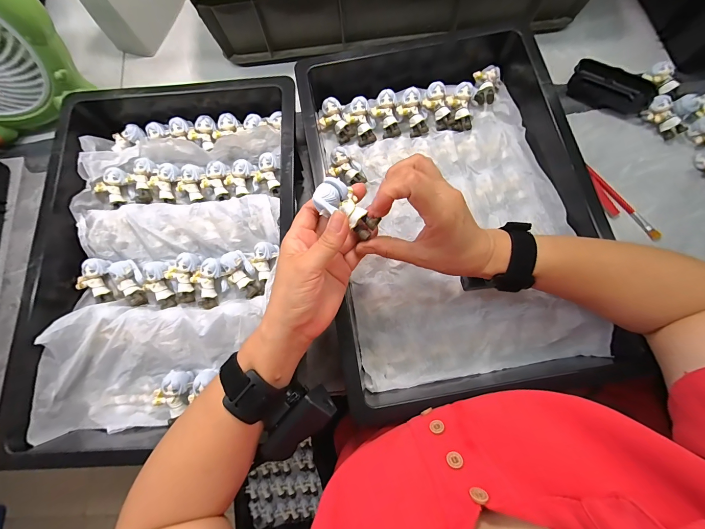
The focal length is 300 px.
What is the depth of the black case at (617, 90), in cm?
44.7
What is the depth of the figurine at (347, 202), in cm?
26.1
